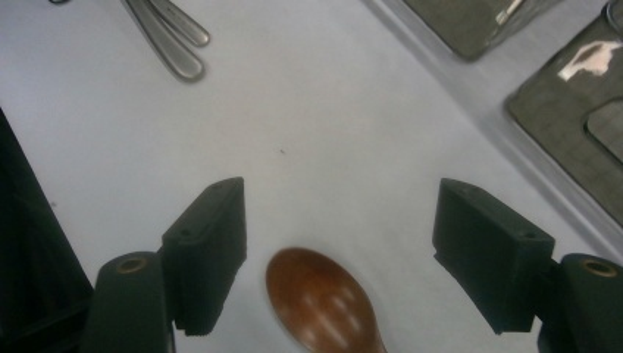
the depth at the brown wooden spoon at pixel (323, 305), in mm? About 154 millimetres
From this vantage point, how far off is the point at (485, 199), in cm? About 8.5 centimetres
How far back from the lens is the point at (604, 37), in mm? About 136 millimetres
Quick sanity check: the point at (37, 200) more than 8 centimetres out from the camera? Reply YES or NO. YES
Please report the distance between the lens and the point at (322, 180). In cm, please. About 19.1 centimetres
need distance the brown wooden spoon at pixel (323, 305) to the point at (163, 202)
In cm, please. About 10.8 centimetres
